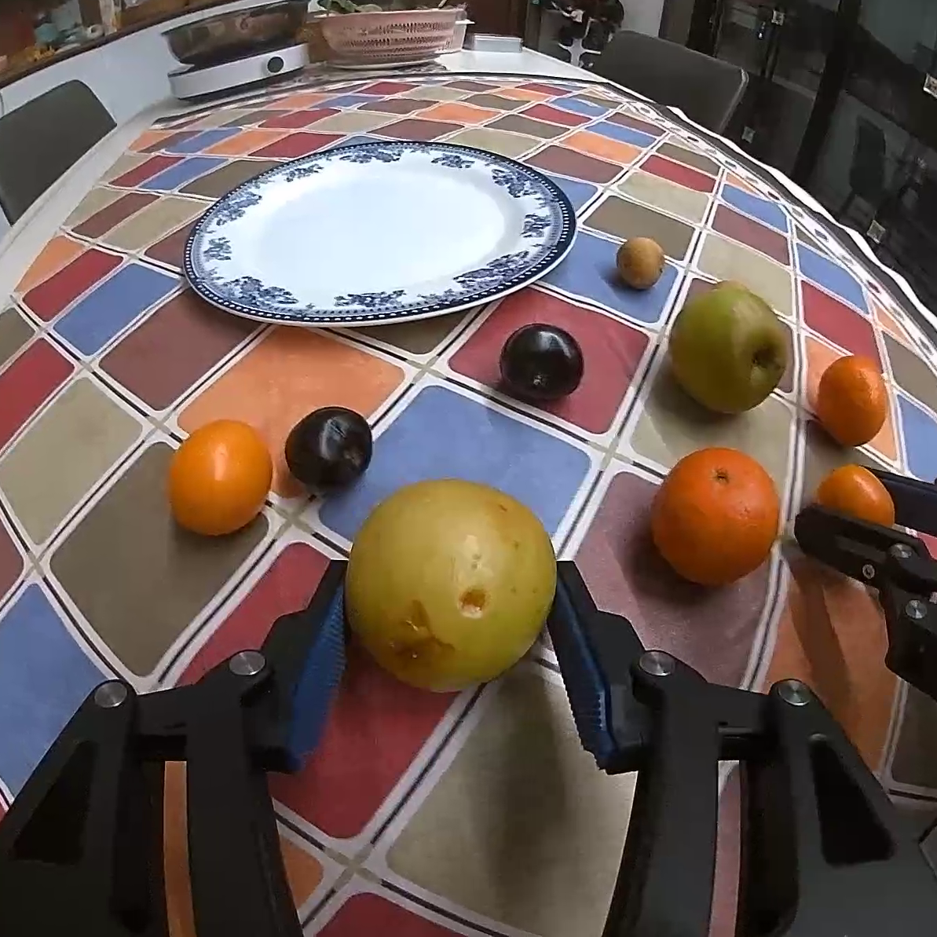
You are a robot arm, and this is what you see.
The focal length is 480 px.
If the image is rotated 180 degrees, which side of the large yellow fruit at x=449, y=566 does the green apple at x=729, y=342 end up on: right or left?
=> left
Someone named the side of the green apple that the large yellow fruit at x=449, y=566 is on and got it right. Which side did they name, left or right?
=> left
If the large yellow fruit at x=449, y=566 and the green apple were slid sideways until both sat on one line of sight from the camera, which would block the view of the other, the large yellow fruit at x=449, y=566 or the green apple?
=> the large yellow fruit
If a gradient fades the image to black at its bottom edge, which of the large yellow fruit at x=449, y=566 or the green apple would be dimmed more?
=> the large yellow fruit
